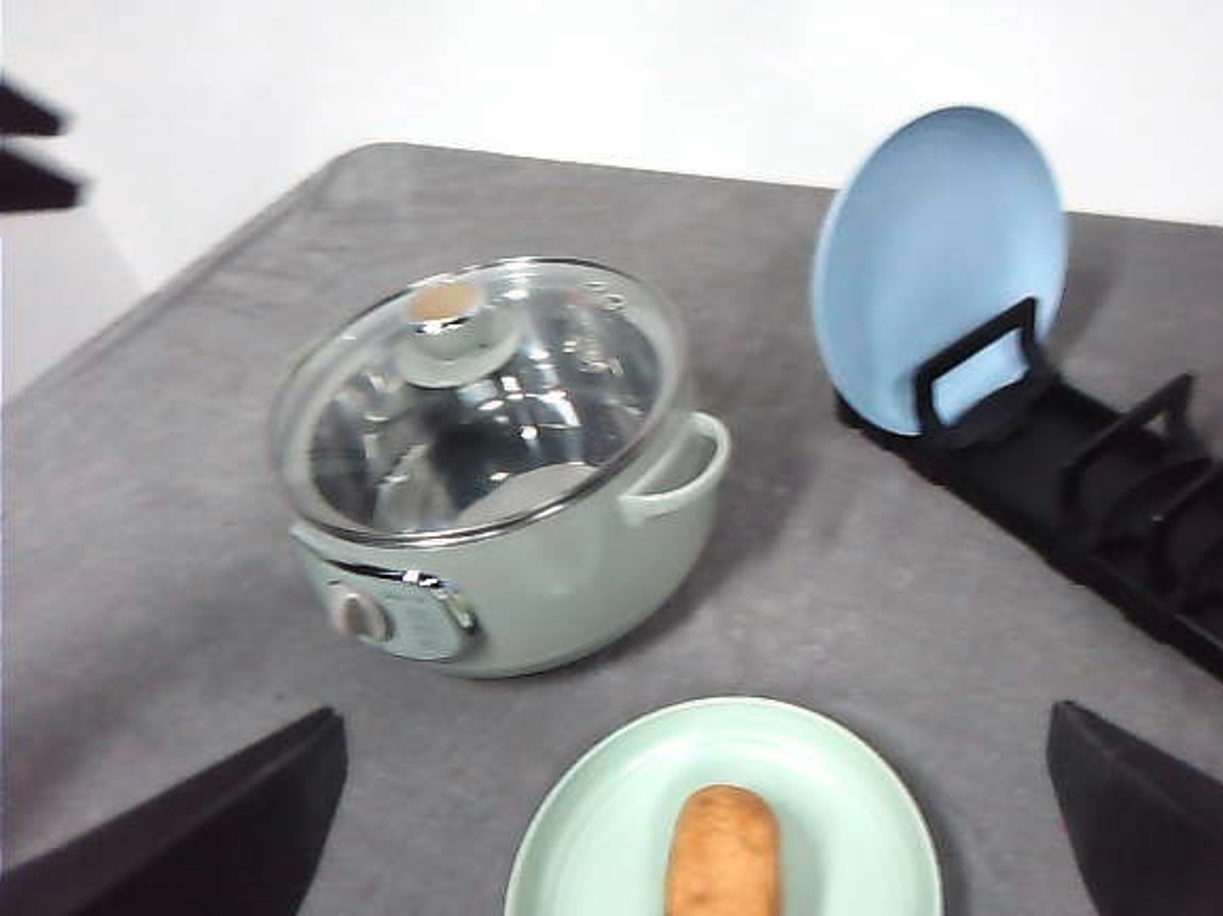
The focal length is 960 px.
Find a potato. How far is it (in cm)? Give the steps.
Position in the image: (721, 887)
Edge pixels: (664, 890), (781, 890)
Size in pixels = 781 - 664 = 117 px
Real size ≈ 5.1 cm
Distance = focal length · real size / size in pixels = 960 · 5.1 / 117 = 41.8 cm
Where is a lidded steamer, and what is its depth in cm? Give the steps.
Position in the image: (511, 556)
Edge pixels: (303, 563), (687, 379)
Size in pixels = √((687 - 303)² + (563 - 379)²) = 426 px
Real size ≈ 22.9 cm
Distance = focal length · real size / size in pixels = 960 · 22.9 / 426 = 51.6 cm
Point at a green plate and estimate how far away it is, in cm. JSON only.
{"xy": [583, 902], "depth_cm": 46.5}
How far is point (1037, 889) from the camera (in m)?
0.45
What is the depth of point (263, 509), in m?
0.71
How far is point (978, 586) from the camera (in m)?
0.56
